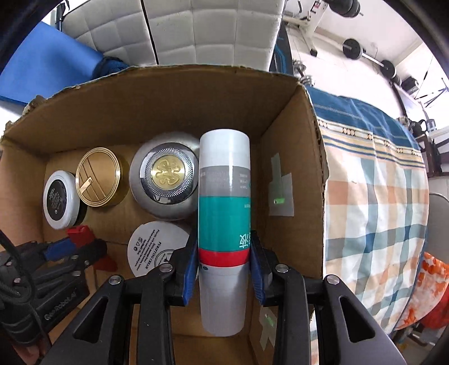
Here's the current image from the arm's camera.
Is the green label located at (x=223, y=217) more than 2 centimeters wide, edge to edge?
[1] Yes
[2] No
[1] Yes
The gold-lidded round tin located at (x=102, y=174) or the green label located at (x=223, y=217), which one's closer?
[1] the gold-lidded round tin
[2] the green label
[2] the green label
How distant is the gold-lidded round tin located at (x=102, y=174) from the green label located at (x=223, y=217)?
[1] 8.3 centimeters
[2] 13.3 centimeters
[2] 13.3 centimeters
